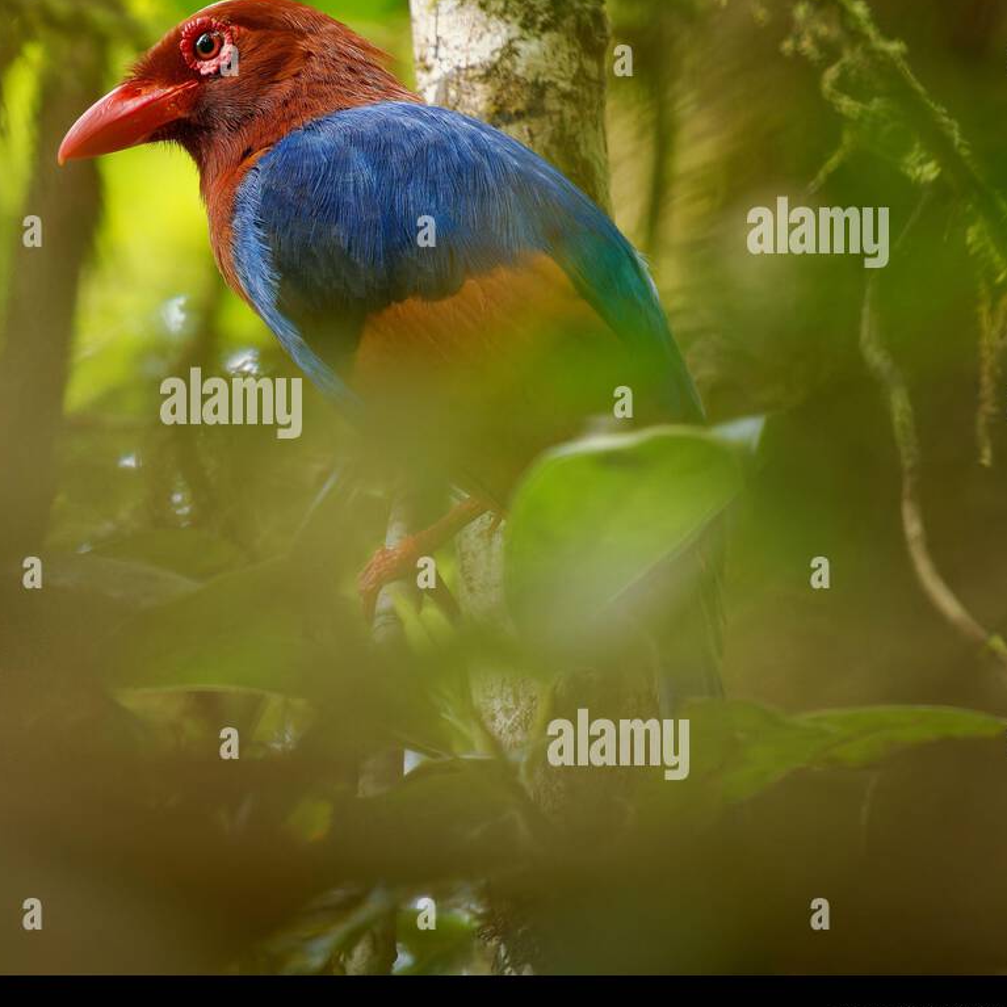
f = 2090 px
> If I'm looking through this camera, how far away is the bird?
around 22.0 inches
